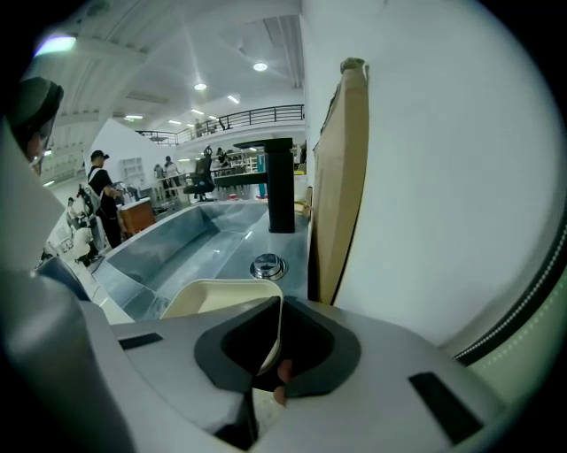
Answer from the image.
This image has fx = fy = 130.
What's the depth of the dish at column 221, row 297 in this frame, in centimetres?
15.5 cm
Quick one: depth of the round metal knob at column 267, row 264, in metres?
0.177 m
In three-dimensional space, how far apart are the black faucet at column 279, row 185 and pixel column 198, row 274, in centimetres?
33.2 cm
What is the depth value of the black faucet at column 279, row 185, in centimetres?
22.3 cm
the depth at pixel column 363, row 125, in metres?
0.066 m
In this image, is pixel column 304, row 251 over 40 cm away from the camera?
no
